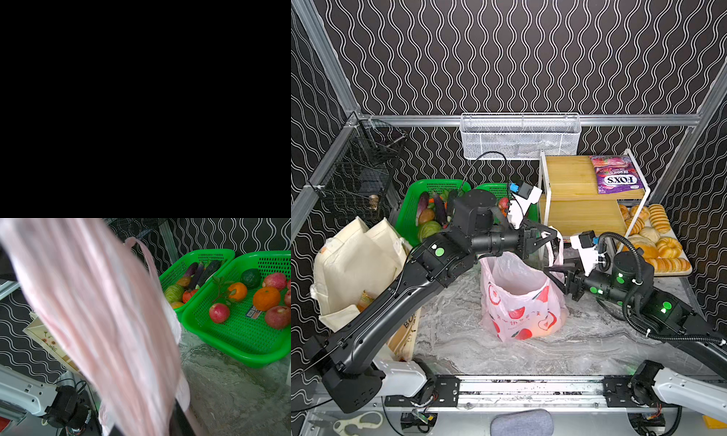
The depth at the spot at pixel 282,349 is 26.5 centimetres.
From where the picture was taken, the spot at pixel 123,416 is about 6.3 centimetres away.
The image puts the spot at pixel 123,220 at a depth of 62.3 centimetres.
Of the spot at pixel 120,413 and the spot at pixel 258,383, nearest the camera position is the spot at pixel 120,413.
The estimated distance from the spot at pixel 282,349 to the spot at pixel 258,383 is 10.7 centimetres.
